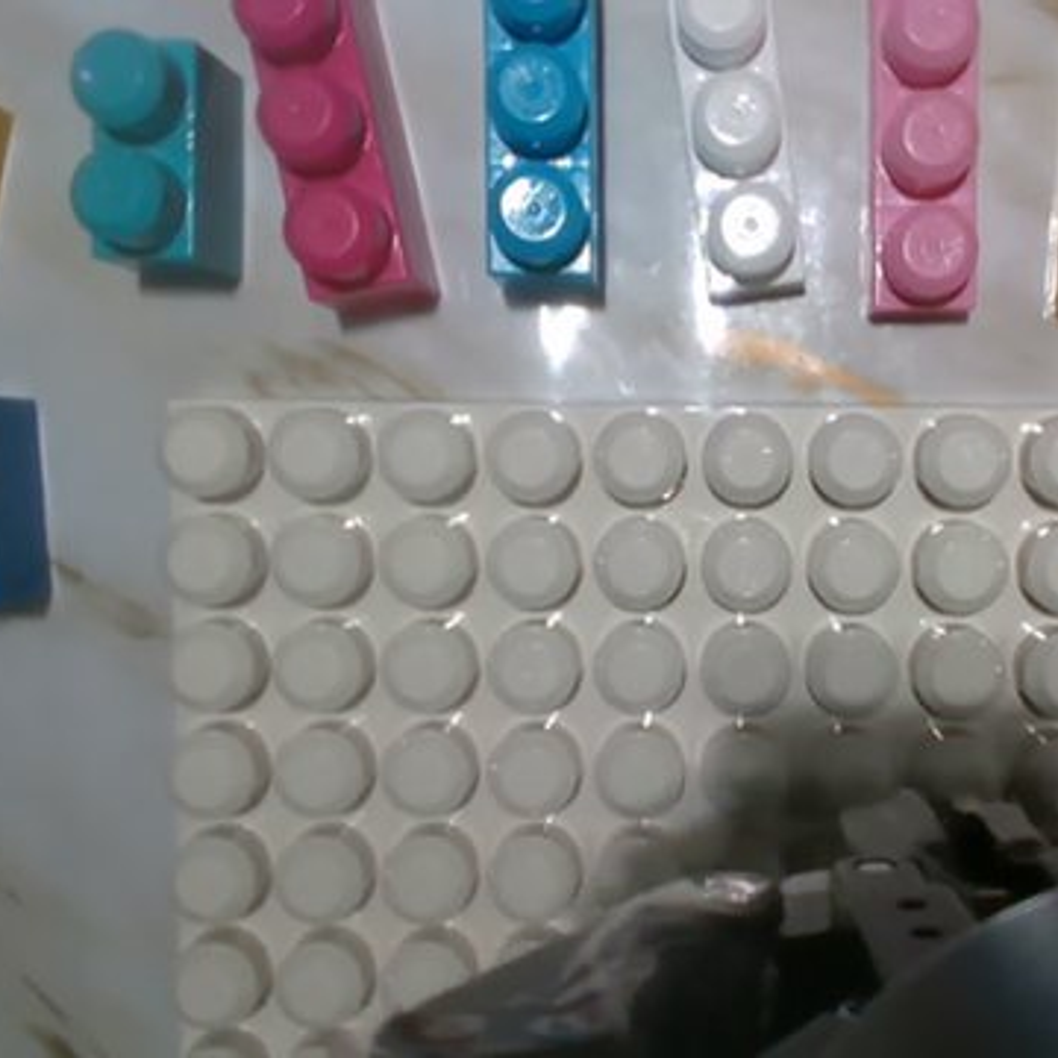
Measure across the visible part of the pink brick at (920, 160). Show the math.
Physical size ~ 3.0 cm
Edge pixels: (874, 160), (977, 160)
Apparent size = 977 - 874 = 103 px
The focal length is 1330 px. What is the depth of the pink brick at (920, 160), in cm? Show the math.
Depth = focal length * physical size / apparent size = 1330 * 3.0 / 103 = 38.7 cm
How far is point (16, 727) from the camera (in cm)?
43.5
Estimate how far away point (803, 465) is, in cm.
40.0
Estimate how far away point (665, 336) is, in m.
0.426
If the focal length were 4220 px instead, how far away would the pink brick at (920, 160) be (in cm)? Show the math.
Depth = focal length * physical size / apparent size = 4220 * 3.0 / 103 = 122.9 cm
